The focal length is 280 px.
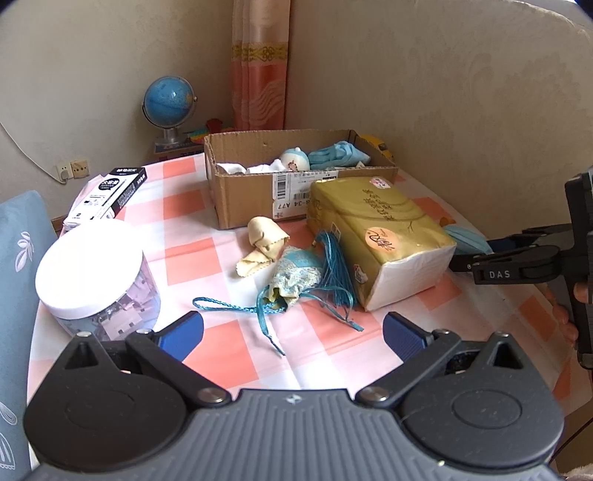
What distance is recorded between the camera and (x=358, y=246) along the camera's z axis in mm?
223

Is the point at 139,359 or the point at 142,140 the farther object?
the point at 142,140

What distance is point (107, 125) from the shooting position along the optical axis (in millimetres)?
928

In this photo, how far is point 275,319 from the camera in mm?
225

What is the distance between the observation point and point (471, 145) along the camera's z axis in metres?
0.334

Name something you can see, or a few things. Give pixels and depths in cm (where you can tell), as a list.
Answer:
- cardboard box (241, 199): 28.2 cm
- gold tissue pack (378, 229): 22.5 cm
- brocade sachet (297, 273): 23.7 cm
- crumpled yellow cloth (263, 236): 26.4 cm
- black-and-white carton (108, 195): 32.1 cm
- white-lidded clear jar (92, 273)

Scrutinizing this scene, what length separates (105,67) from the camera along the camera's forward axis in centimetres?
75.8

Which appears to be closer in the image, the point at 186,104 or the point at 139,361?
the point at 139,361

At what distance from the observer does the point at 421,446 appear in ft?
0.137

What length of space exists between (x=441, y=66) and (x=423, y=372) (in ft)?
1.537

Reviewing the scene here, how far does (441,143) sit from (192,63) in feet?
3.531

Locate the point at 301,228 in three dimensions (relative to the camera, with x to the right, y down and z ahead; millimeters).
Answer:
(9, -23, 319)

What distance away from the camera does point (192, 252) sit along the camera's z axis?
279 millimetres

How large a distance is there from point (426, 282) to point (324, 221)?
0.118 meters

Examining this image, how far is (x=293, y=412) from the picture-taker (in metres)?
0.054

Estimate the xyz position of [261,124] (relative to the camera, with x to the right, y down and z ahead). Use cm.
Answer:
(-10.6, -41.7, 86.0)

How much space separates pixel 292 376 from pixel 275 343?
0.100 feet

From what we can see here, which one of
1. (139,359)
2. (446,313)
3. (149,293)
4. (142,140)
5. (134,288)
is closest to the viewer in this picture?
(139,359)
